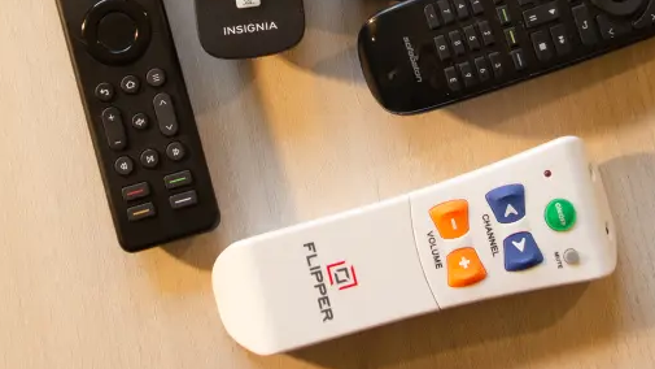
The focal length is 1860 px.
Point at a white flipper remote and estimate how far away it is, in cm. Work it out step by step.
Location: (422, 251)
Endpoints: (218, 307), (605, 199)
Size in pixels = √((605 − 218)² + (307 − 199)²) = 402 px
True size ≈ 16.9 cm
Depth = focal length × true size ÷ size in pixels = 1860 × 16.9 ÷ 402 = 78.2 cm
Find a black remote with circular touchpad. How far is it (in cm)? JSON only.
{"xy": [116, 34], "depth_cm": 79.6}
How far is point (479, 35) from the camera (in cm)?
80.0
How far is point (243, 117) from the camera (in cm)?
81.6
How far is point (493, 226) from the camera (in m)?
0.786
